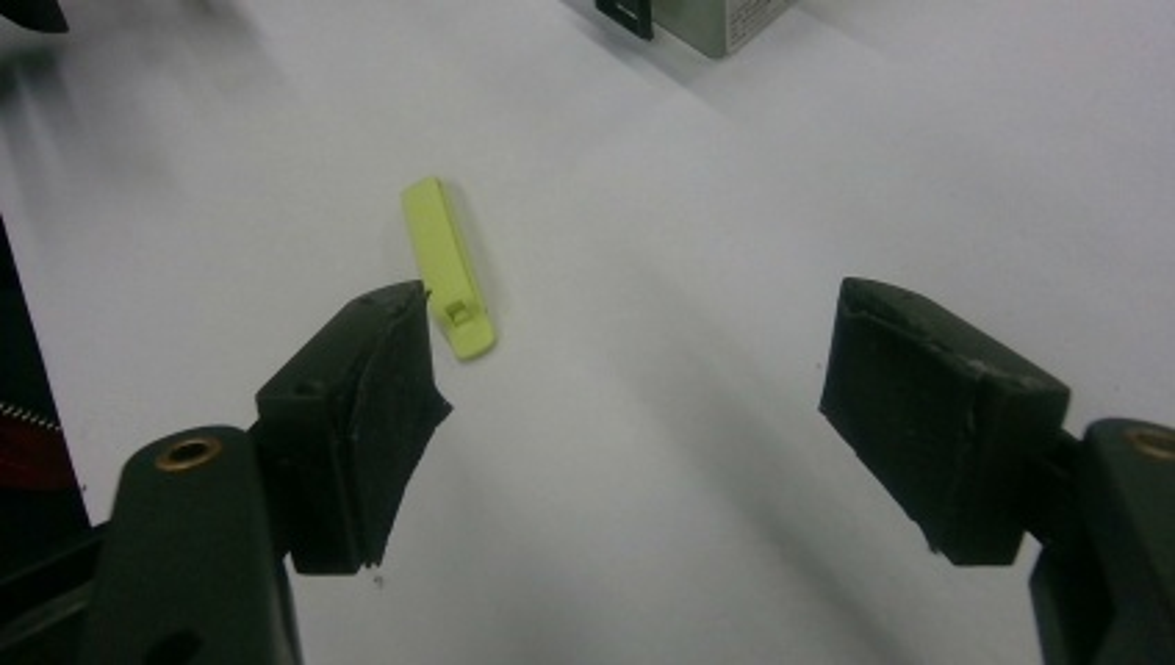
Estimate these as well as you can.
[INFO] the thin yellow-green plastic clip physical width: 1.5 centimetres
